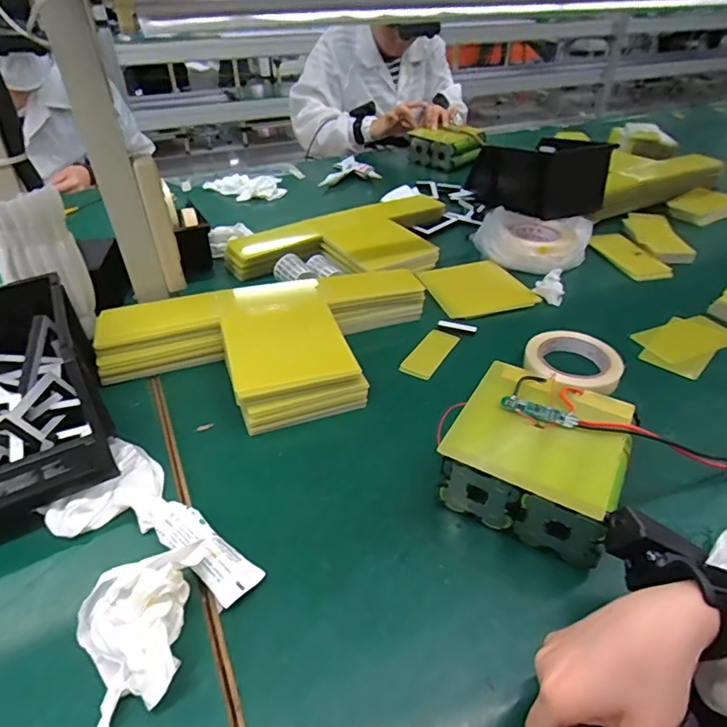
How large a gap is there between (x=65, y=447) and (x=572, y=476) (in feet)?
1.400

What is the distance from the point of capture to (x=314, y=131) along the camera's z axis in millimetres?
1306

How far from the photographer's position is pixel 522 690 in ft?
1.126

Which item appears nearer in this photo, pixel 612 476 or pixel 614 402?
pixel 612 476

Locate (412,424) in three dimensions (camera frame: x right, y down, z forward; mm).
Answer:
(54, 68, 560)

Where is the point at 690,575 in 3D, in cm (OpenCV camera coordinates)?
(20.2, 13.1, 31.2)

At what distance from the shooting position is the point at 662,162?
3.447 ft

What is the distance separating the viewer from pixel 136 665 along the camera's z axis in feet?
1.107

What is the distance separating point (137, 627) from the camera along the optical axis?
0.342m

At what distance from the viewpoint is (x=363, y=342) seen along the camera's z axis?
2.130 ft

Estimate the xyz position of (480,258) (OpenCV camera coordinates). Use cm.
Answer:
(19.7, -17.7, 85.5)

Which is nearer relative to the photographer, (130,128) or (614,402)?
(614,402)

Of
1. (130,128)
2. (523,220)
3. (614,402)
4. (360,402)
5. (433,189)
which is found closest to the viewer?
(614,402)

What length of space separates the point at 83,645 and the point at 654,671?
373mm

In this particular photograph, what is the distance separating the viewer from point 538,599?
39.8cm

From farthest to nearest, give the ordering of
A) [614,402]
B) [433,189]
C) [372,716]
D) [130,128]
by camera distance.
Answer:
[130,128] → [433,189] → [614,402] → [372,716]

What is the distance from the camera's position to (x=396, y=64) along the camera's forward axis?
1289 mm

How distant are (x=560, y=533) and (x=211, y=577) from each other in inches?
10.92

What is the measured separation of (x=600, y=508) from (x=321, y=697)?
0.784 feet

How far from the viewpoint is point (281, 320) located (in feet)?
1.993

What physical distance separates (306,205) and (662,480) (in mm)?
858

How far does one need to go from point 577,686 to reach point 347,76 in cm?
133.2

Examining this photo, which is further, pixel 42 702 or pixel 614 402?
pixel 614 402
